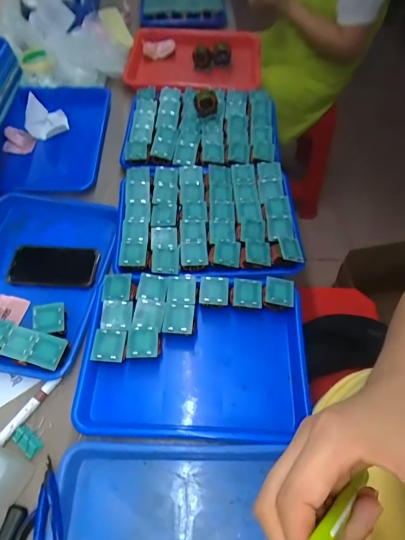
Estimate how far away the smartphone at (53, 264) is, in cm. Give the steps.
Opposite edges: (10, 265), (96, 268)
Physical size across the view ≈ 15.4 cm
Size in pixels = √((96 - 10)² + (268 - 265)²) = 86 px
Focal length ≈ 360 px
Distance from the camera = focal length × physical size / size in pixels = 360 × 15.4 / 86 = 64.5 cm
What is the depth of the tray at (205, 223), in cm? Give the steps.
Opposite edges: (121, 221), (296, 221)
Physical size across the view ≈ 32.3 cm
Size in pixels = 296 - 121 = 175 px
Distance from the camera = focal length × physical size / size in pixels = 360 × 32.3 / 175 = 66.4 cm
